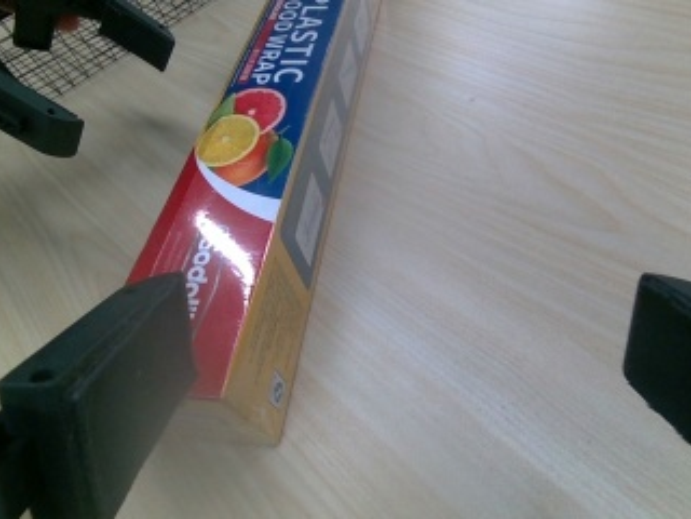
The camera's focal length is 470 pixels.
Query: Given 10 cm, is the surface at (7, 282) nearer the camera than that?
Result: no
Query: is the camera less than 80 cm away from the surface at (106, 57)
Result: yes
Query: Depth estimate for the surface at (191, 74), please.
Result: 34.7 cm
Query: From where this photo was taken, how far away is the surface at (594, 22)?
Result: 27.9 cm
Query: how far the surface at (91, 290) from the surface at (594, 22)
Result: 32.6 cm
